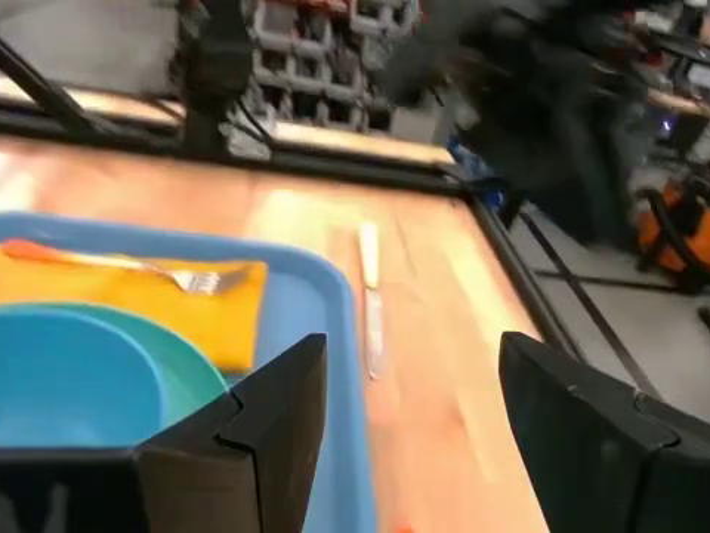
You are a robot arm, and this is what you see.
please estimate depth for the point at x=698, y=326
A) 7 feet
B) 13 feet
A)
Tell me which of the point at x=633, y=296 and the point at x=329, y=283 is more distant from the lens.
A) the point at x=633, y=296
B) the point at x=329, y=283
A)
What's the 3D distance the point at x=684, y=348 to the point at x=193, y=157?
A) 12 feet
B) 7 feet
B)
Nearer to camera: the point at x=324, y=62, or the point at x=80, y=274?
A) the point at x=324, y=62
B) the point at x=80, y=274
B)
In this picture, how far from the camera is the point at x=684, y=348?
A) 4 feet
B) 6 feet
C) 11 feet
B)
Quick one: depth of the point at x=193, y=157?
A) 2 feet
B) 1 foot
A)
